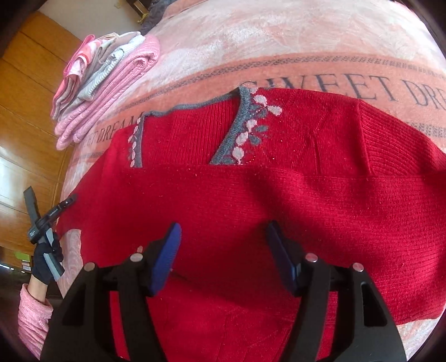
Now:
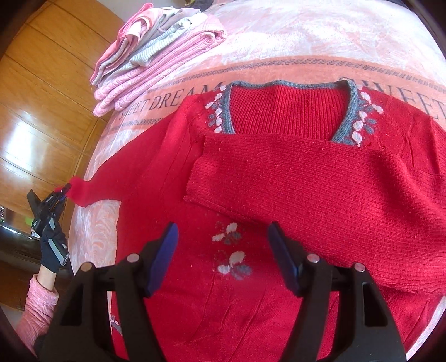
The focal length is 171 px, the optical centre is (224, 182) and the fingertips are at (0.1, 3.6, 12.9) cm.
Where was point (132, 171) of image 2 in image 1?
[86, 203]
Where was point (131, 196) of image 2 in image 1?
[87, 226]
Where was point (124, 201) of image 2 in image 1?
[83, 230]
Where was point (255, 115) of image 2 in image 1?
[156, 146]
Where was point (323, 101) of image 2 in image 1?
[211, 119]
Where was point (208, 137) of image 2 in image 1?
[123, 172]
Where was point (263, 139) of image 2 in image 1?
[154, 171]
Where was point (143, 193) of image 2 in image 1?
[93, 223]
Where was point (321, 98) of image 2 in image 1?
[210, 115]
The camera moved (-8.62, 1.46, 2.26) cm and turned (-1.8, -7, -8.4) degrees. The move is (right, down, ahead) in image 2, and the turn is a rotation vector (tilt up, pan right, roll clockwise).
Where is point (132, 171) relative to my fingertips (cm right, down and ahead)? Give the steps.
Match in image 1: (86, 203)
Lens distortion: too large to triangulate
Depth by eye ≈ 27.6 cm
Right of the camera ≈ -16.4 cm
Down from the camera ≈ -2.0 cm
Offset = (right, down, depth) − fingertips = (-16.4, -2.0, 27.6) − (0.1, 3.6, 12.9) = (-16.5, -5.6, 14.7) cm
Would the fingertips close on that exact spot? no
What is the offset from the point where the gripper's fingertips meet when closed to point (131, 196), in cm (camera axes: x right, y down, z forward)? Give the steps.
Match in image 1: (87, 226)
Lens distortion: too large to triangulate
Depth by eye ≈ 24.4 cm
Right of the camera ≈ -14.7 cm
Down from the camera ≈ 2.2 cm
Offset = (right, down, depth) − fingertips = (-14.7, 2.2, 24.4) − (0.1, 3.6, 12.9) = (-14.8, -1.4, 11.5) cm
Would the fingertips close on that exact spot? no
